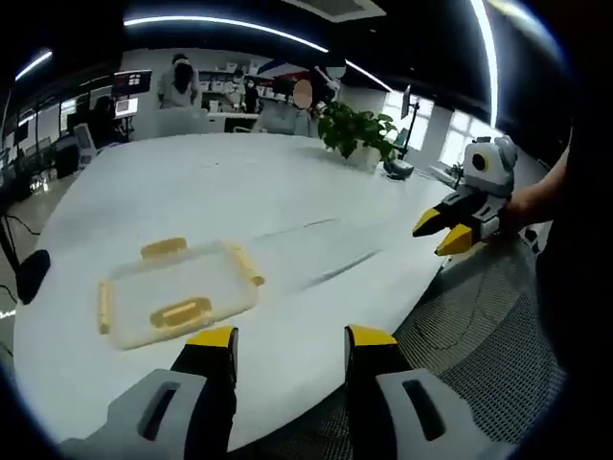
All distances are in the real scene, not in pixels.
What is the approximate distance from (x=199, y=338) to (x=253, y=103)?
4.970 metres

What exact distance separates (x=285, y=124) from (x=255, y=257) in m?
3.099

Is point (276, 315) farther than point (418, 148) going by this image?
No

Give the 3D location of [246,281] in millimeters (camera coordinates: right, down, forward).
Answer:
(-64, 55, 222)

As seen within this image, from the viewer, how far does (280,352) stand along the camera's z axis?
0.528ft

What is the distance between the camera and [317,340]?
178 mm

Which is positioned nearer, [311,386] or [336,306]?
[311,386]

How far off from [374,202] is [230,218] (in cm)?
37.0

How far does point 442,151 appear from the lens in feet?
13.853

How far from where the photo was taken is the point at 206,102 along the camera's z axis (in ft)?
12.475

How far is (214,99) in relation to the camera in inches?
148.98

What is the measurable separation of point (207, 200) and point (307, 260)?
0.733 ft

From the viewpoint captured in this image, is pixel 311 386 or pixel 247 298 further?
pixel 247 298

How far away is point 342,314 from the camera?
0.210 m

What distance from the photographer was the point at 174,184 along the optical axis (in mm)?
382

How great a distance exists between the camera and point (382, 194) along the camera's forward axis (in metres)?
0.597

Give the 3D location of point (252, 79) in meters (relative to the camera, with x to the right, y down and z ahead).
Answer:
(-1.236, -3.777, 3.838)
